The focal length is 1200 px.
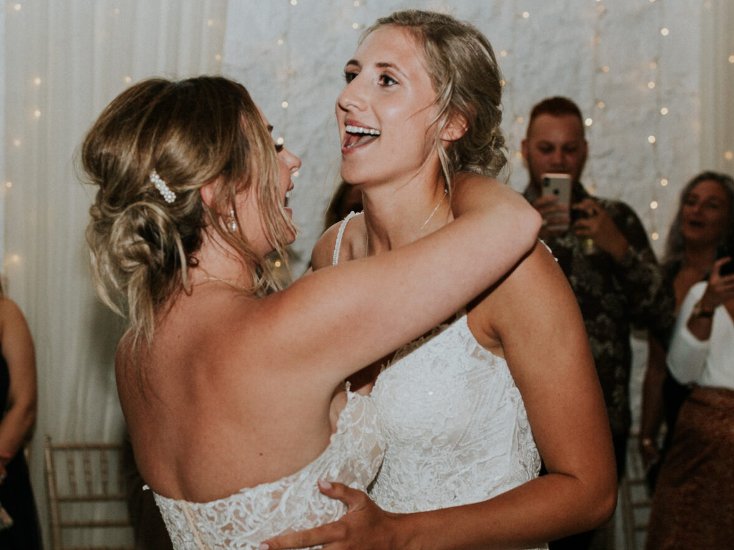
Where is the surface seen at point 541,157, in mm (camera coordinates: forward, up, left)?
(3790, 360, -536)

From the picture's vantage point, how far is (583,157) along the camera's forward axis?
391 centimetres

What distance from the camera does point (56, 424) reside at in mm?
3739

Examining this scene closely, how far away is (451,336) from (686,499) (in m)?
2.15

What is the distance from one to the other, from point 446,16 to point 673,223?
8.40 feet

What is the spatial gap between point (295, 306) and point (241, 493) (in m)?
0.26

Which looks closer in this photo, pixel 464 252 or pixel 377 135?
pixel 464 252

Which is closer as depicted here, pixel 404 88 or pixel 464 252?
pixel 464 252

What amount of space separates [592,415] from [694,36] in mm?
3254

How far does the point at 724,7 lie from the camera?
4555mm

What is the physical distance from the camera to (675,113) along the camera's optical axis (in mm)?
4629

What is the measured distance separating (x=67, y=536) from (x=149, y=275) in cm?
242

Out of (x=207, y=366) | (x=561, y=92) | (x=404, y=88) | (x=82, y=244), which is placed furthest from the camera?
(x=561, y=92)

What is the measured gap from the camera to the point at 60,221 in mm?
3711

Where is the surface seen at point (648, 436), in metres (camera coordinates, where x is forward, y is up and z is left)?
(4.16, -0.55, -0.95)

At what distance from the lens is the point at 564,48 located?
4494 millimetres

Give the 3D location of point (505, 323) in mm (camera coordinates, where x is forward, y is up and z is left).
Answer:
(1771, -72, -200)

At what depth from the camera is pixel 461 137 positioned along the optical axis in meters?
1.98

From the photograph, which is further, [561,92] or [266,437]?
[561,92]

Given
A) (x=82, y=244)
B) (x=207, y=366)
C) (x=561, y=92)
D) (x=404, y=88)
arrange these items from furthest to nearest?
(x=561, y=92) > (x=82, y=244) > (x=404, y=88) > (x=207, y=366)

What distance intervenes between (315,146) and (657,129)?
52.9 inches

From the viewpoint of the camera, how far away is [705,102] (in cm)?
456

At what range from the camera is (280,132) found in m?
4.07
